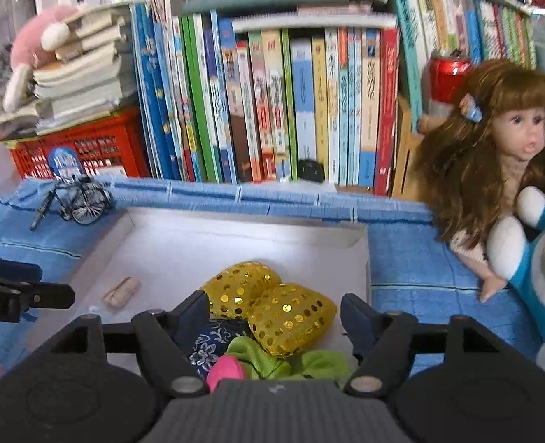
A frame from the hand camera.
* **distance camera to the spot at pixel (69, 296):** 20 cm
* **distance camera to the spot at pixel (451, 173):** 29 cm
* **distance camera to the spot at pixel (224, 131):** 43 cm
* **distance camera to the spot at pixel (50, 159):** 47 cm
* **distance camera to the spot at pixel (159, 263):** 33 cm
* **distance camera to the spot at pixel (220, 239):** 35 cm
